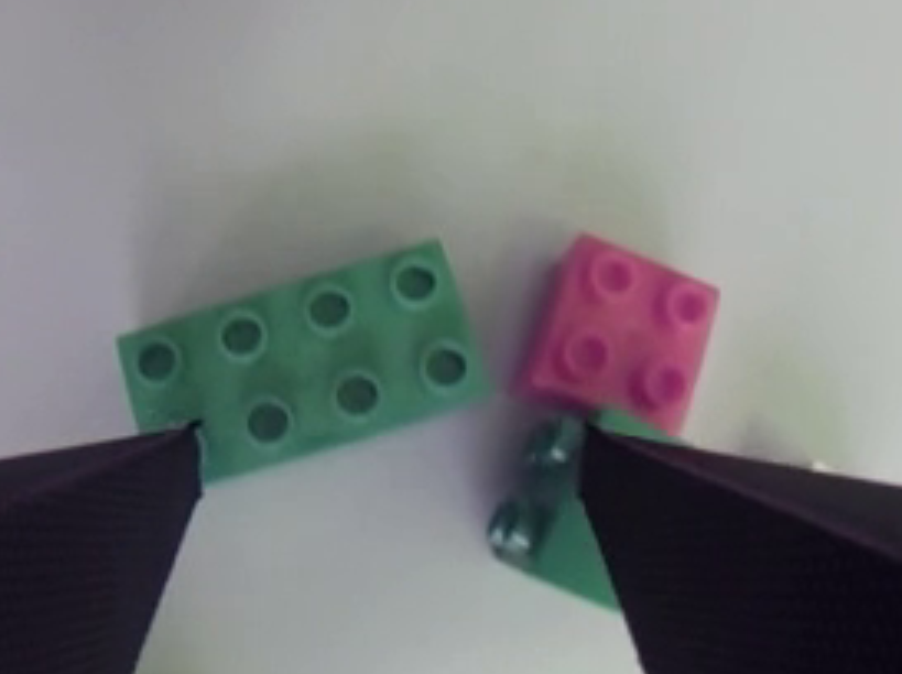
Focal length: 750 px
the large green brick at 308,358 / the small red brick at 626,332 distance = 2 inches
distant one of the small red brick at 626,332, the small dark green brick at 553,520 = the small red brick
